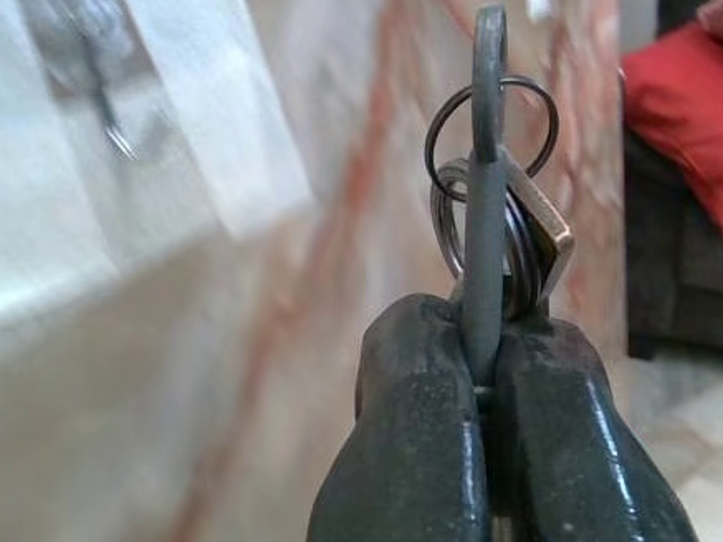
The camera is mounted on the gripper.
Between point x=480, y=152 and point x=391, y=98, the one closer to the camera is point x=480, y=152.
The depth at point x=285, y=192 is 17.4 centimeters.
Between point x=402, y=27 and point x=464, y=4, the one closer to the camera is point x=402, y=27.
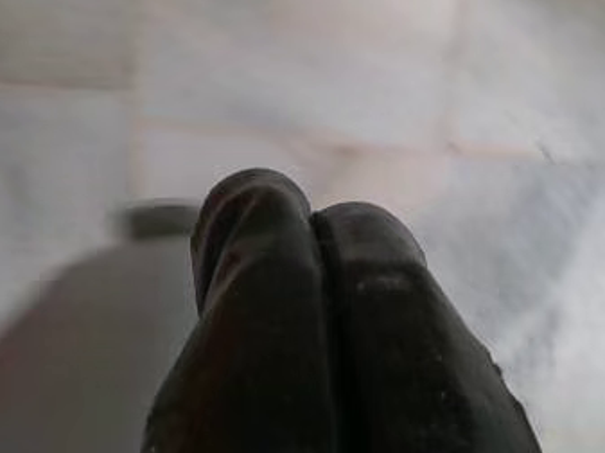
The depth at point x=45, y=175 is 62.5 centimeters.
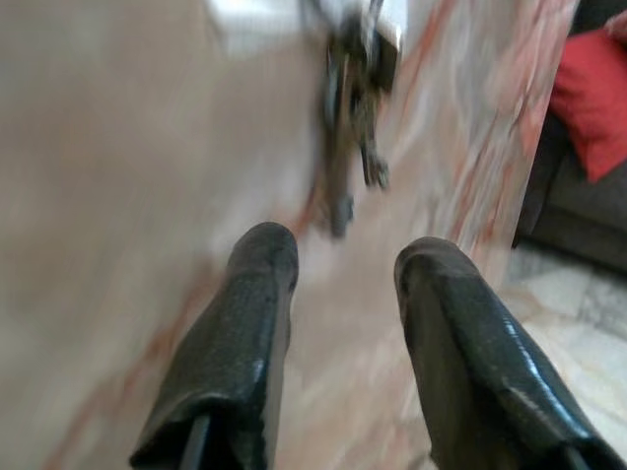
The depth at point x=339, y=356 is 20.0 centimeters.
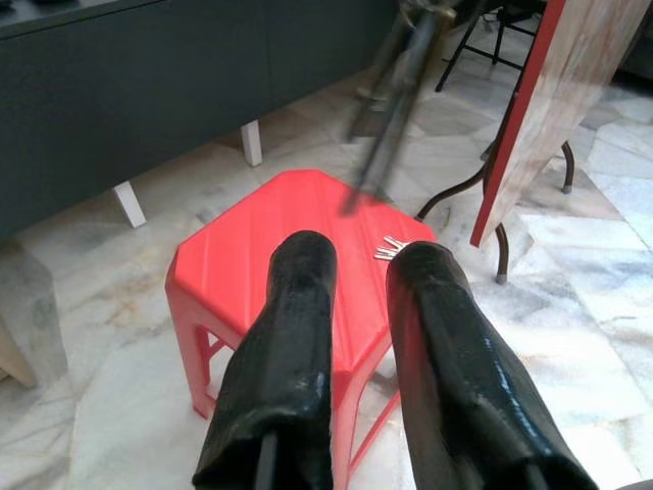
The depth at point x=515, y=298 is 101.2 centimeters.
